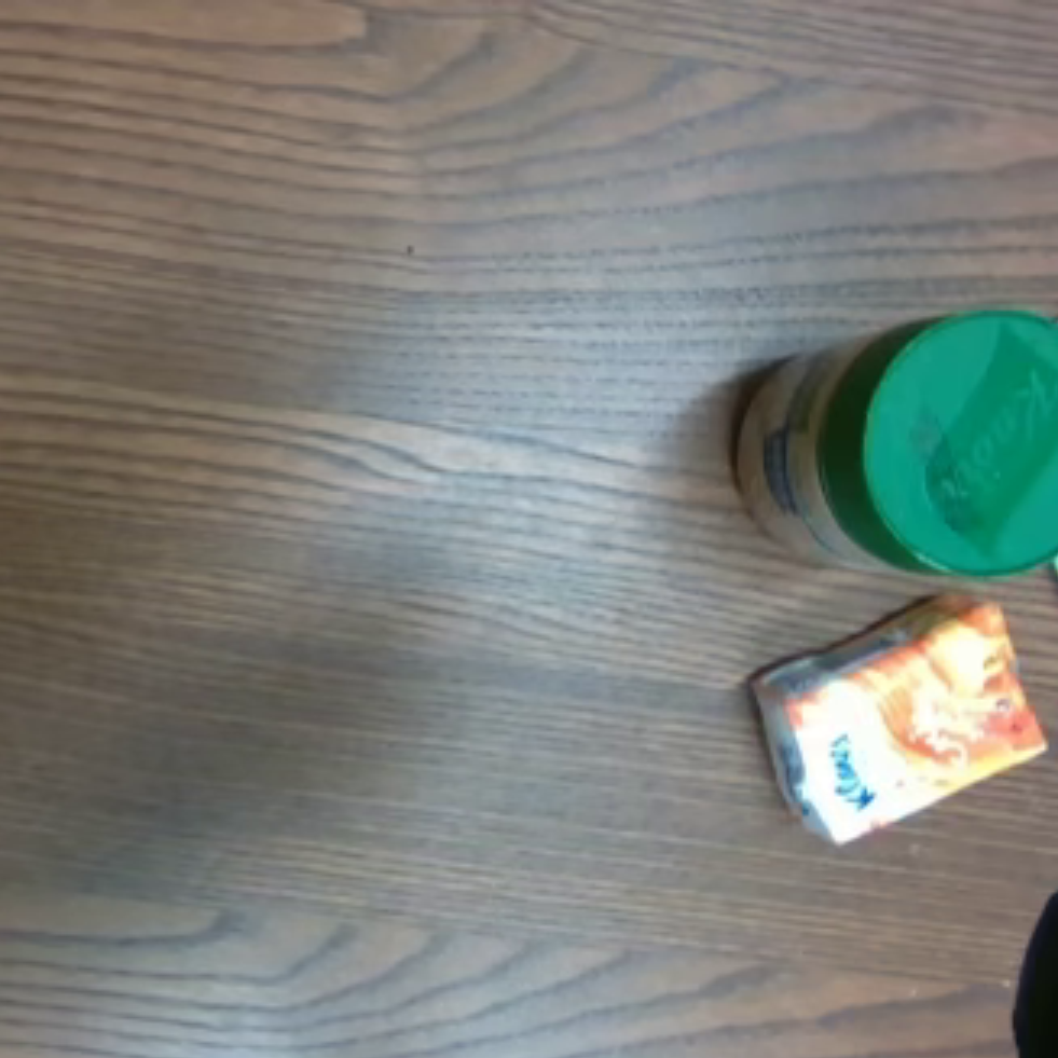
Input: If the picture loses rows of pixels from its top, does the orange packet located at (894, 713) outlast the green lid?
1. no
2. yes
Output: 2
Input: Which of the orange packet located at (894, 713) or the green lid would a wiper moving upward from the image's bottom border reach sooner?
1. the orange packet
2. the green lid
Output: 1
